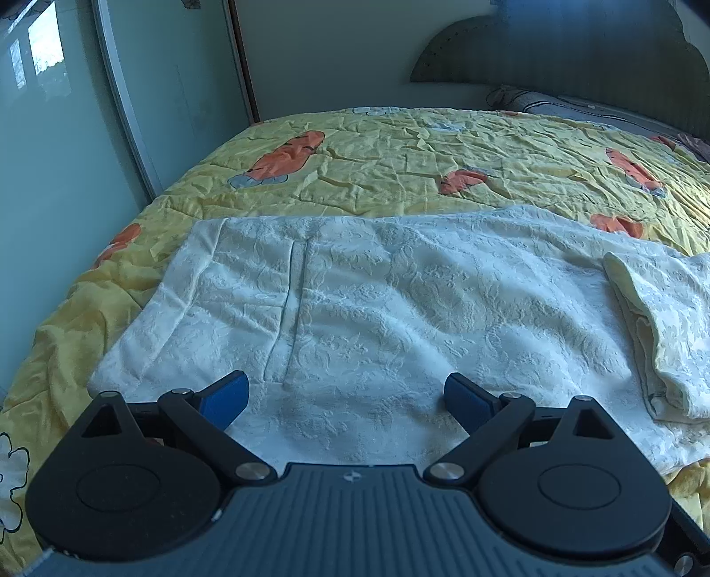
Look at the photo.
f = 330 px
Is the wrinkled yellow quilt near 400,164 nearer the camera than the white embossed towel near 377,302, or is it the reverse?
white embossed towel

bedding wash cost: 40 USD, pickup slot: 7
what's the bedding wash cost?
The bedding wash cost is 40 USD.

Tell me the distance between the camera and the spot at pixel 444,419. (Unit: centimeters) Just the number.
14.7

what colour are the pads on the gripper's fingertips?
The fingertip pads are blue.

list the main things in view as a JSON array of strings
["gripper", "white patterned cloth", "yellow quilt", "bed", "headboard", "glossy panels"]

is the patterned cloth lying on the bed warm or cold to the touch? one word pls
Unknown

